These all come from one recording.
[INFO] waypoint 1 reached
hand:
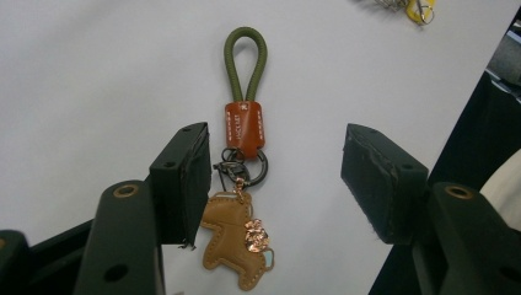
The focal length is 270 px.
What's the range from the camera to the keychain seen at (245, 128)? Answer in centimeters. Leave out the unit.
17.8
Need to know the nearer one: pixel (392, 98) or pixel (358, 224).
pixel (358, 224)
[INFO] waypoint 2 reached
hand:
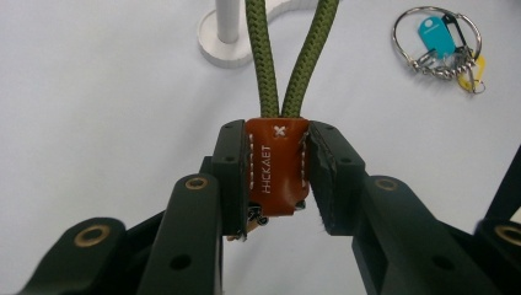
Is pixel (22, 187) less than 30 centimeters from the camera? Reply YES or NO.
YES.
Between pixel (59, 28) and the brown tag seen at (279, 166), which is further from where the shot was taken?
pixel (59, 28)
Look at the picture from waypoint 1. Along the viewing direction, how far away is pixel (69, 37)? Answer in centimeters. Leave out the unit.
19.2
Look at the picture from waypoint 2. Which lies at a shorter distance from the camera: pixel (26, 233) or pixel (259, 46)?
pixel (259, 46)
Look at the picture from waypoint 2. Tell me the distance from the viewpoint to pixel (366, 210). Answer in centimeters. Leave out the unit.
7.1
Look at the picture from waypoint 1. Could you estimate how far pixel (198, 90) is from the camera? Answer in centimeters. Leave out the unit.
19.5
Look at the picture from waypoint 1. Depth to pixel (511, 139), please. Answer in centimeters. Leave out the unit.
31.6
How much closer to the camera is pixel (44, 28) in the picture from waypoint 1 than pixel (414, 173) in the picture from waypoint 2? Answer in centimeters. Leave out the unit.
7.3
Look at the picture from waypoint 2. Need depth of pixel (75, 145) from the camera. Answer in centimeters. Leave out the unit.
23.1
